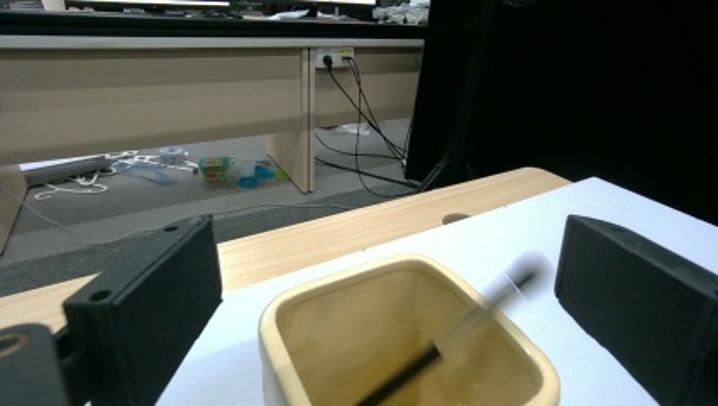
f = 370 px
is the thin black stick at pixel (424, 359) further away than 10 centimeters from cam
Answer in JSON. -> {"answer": true}
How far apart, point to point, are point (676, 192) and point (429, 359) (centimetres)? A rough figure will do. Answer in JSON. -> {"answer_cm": 100}
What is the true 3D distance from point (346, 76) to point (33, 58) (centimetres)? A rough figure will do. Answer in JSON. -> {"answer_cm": 104}
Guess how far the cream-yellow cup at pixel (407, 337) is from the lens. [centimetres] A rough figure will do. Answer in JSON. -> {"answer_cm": 18}
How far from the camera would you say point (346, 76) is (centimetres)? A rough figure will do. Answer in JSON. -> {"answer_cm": 157}
